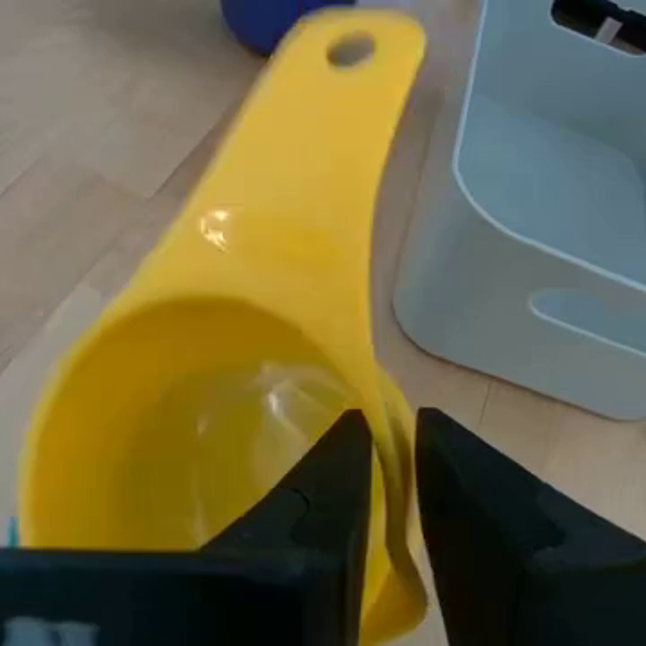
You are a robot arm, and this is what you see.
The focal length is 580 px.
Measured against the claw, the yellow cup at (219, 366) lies left.
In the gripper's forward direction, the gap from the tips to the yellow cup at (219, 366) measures 20 mm.
